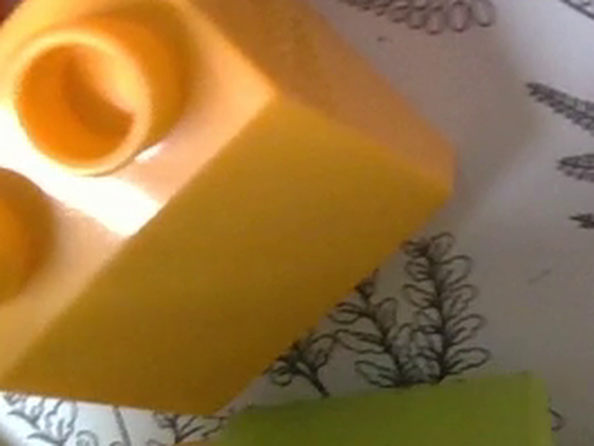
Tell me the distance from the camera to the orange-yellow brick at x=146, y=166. ~0.060 m.
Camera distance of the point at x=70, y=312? ~0.065 m.
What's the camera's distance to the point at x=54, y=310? ~0.065 m.
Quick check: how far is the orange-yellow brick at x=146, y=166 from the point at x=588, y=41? ~0.043 m.
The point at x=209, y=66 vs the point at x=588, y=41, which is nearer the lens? The point at x=209, y=66.
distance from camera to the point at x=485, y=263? ~0.087 m.
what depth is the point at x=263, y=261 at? ~0.070 m.
